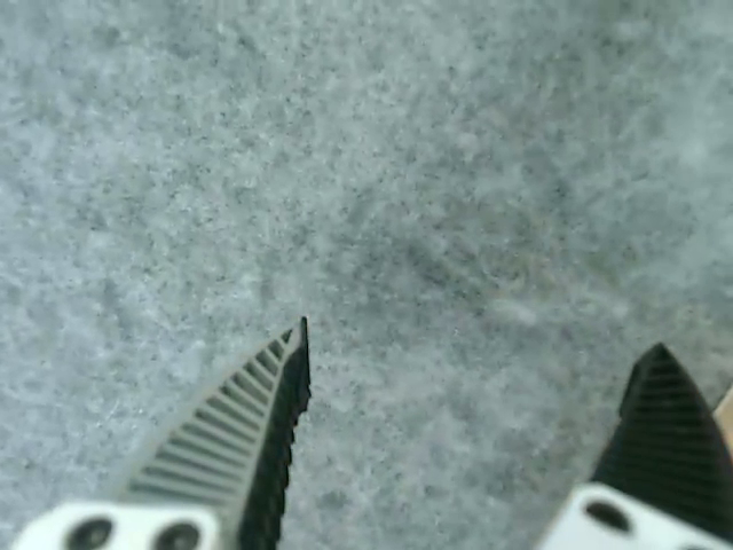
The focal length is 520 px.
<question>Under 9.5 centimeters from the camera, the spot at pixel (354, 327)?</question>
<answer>No.</answer>
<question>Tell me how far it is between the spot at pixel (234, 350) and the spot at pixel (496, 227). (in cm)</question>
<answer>Best guess: 8.4 centimeters.</answer>
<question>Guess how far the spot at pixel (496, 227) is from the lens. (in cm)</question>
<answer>14.8 centimeters or so.</answer>
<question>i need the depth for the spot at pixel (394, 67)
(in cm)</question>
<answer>Depth: 13.5 centimeters.</answer>
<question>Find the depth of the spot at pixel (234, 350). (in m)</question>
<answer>0.153 meters from the camera.</answer>
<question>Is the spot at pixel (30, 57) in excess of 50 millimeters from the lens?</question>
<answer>Yes.</answer>
